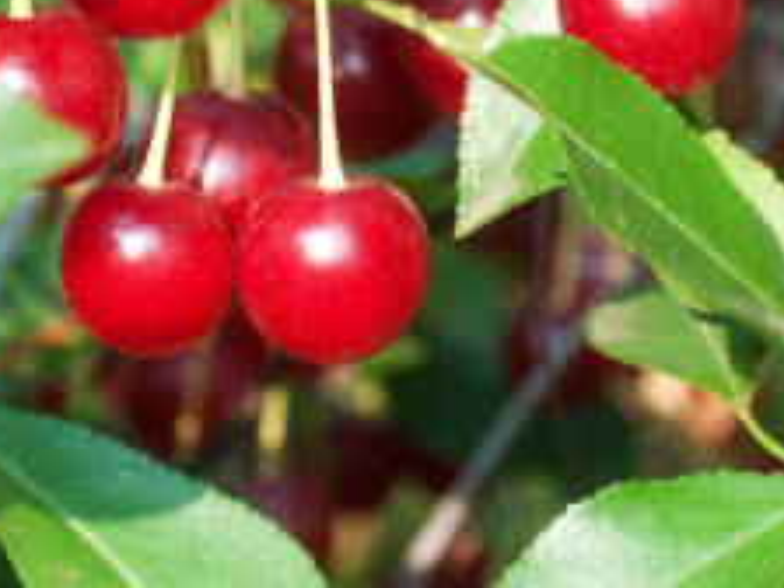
From the image, the width of the cherry at column 334, row 267 is estimated at 1.9 cm.
The depth of the cherry at column 334, row 267 is 32.0 cm.
